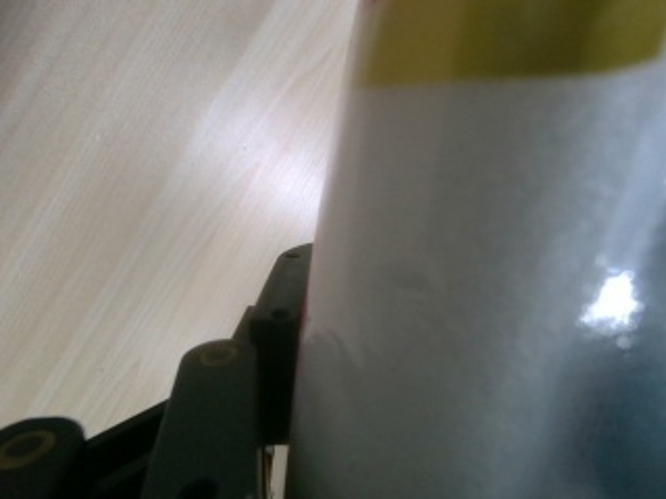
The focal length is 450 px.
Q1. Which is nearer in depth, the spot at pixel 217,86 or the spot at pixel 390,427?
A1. the spot at pixel 390,427

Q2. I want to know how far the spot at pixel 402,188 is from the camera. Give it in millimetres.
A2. 57 millimetres

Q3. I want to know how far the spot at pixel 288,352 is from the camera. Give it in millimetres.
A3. 82 millimetres

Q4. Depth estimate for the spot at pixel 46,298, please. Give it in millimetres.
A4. 215 millimetres

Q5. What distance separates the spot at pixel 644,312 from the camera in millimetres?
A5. 56 millimetres

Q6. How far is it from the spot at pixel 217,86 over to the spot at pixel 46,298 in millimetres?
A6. 130 millimetres

